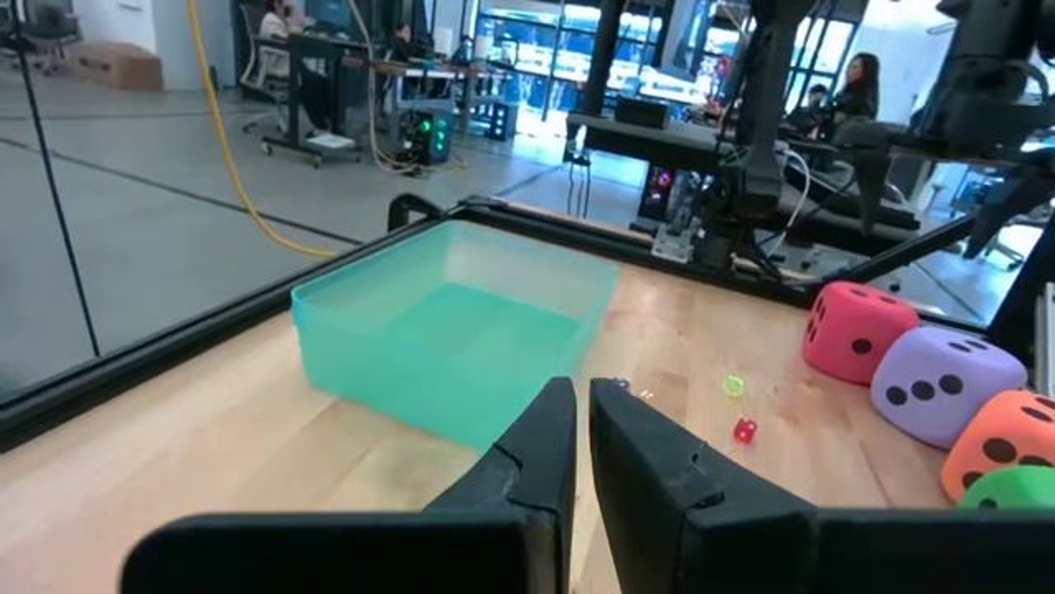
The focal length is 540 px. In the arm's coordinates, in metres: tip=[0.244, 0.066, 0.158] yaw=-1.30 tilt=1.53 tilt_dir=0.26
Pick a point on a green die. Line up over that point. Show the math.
Green die: at (1016, 485)
Going straight down, the gripper lands: below the image
Error right in the image ≈ 0.266 m
Error up in the image ≈ 0.131 m
Image right, in the arm's axes = (cos(yaw), sin(yaw)) = (cos(-1.30), sin(-1.30)) = (0.267, -0.964)
Image up, in the arm's axes = (-sin(yaw), cos(yaw)) = (0.964, 0.267)
Move = error right × image right + error up × image up = 0.266 × (0.267, -0.964) + 0.131 × (0.964, 0.267) = (0.197, -0.221) m
Target = tip + move = (0.244, 0.066) + (0.197, -0.221) = (0.441, -0.155) m
Length of the move = √(0.197² + (-0.221)²) = 0.296 m
Lined up to begin with (within 0.02 m)? 0.296 ≥ 0.02, so no
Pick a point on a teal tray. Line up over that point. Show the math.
Teal tray: at (445, 324)
Going straight down, the gripper lands: below the image
Error right in the image ≈ -0.066 m
Error up in the image ≈ 0.356 m
Image right, in the arm's axes = (cos(yaw), sin(yaw)) = (cos(-1.30), sin(-1.30)) = (0.267, -0.964)
Image up, in the arm's axes = (-sin(yaw), cos(yaw)) = (0.964, 0.267)
Move = error right × image right + error up × image up = -0.066 × (0.267, -0.964) + 0.356 × (0.964, 0.267) = (0.326, 0.159) m
Target = tip + move = (0.244, 0.066) + (0.326, 0.159) = (0.570, 0.225) m
Length of the move = √(0.326² + 0.159²) = 0.363 m
Lined up to begin with (within 0.02 m)? 0.363 ≥ 0.02, so no
